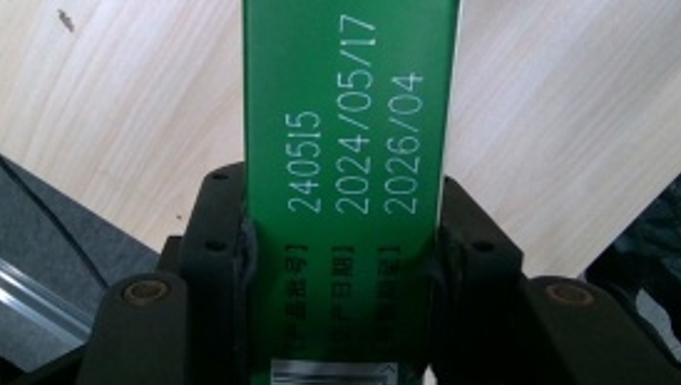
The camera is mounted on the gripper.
more distant: the point at (575, 137) or the point at (366, 289): The point at (575, 137).
nearer to lens (the point at (267, 358) / the point at (229, 23)): The point at (267, 358).
the point at (190, 55) distance from lens: 13.4 inches.
the point at (229, 6) distance from lens: 12.9 inches.
the point at (538, 93) observed depth: 13.6 inches.
the point at (366, 289)–the point at (575, 137) distance: 12.1 inches.
